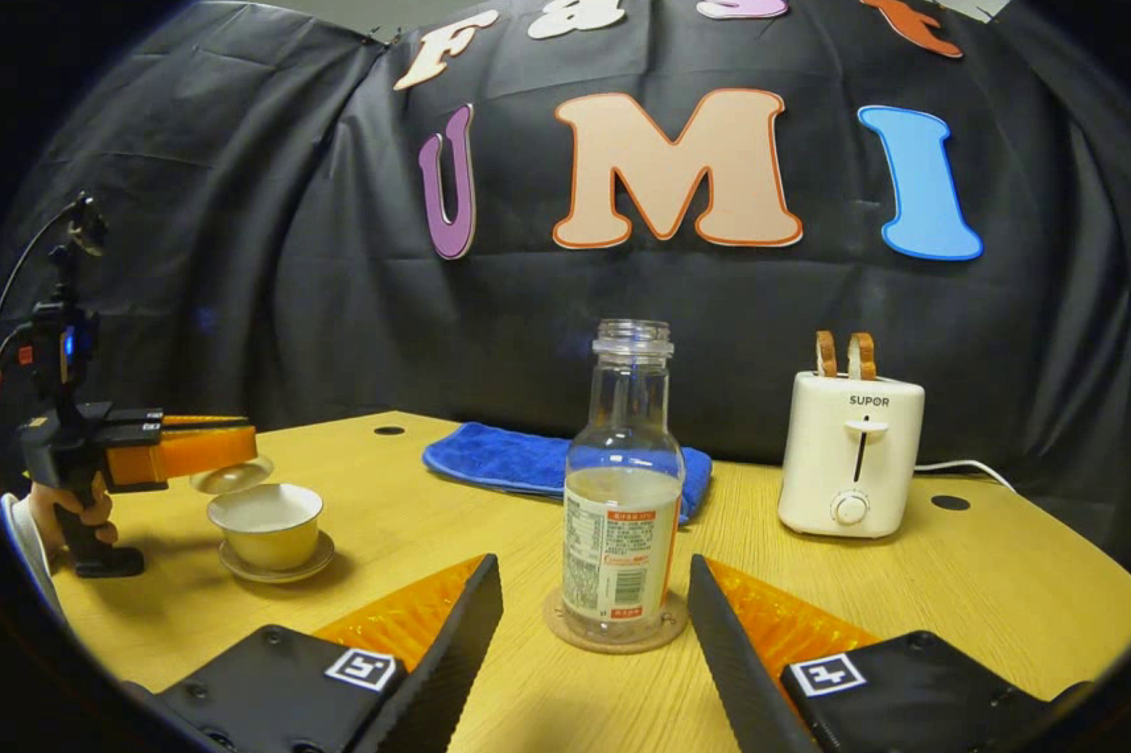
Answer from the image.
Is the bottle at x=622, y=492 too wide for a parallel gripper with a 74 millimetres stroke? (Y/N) N
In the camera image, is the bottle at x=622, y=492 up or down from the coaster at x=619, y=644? Up
